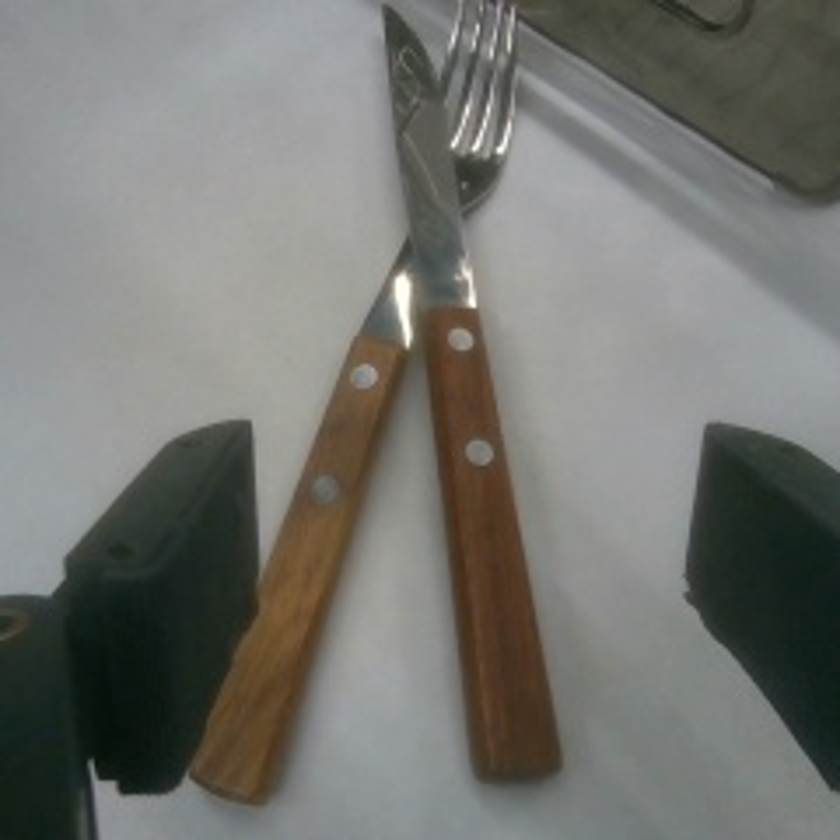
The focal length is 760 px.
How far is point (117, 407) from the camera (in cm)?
18.9
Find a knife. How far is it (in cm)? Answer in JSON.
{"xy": [502, 656], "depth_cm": 14.1}
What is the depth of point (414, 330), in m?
0.178
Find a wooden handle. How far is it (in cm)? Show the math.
Position in the image: (239, 761)
Opposite edges: (270, 556), (335, 580)
Size in pixels = sqrt((335 - 270)**2 + (580 - 556)**2) = 69 px
True size ~ 1.4 cm
Depth = focal length * true size / size in pixels = 760 * 1.4 / 69 = 15.4 cm
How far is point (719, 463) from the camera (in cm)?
9.1
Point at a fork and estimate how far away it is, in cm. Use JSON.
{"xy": [253, 715], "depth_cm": 14.4}
